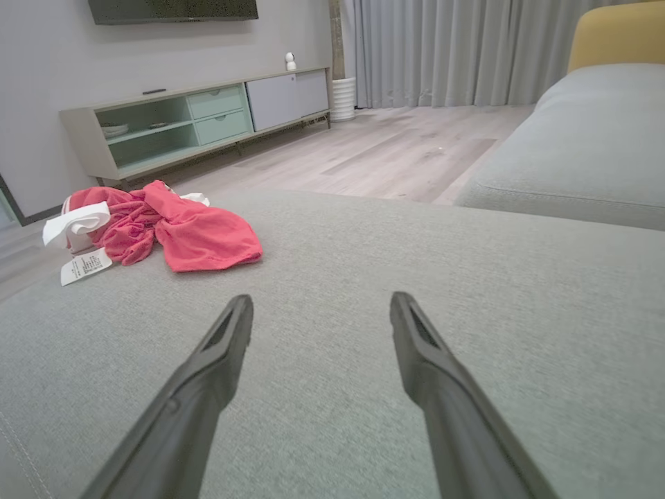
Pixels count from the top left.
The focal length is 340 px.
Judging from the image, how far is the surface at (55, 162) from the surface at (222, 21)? Around 1.55 meters.
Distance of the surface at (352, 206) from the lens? Around 0.47 meters.
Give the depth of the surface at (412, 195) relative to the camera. Around 1.54 meters.
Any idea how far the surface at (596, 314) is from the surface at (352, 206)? Around 0.30 meters.
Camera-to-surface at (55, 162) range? Around 1.84 meters.
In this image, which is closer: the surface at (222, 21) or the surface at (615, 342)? The surface at (615, 342).
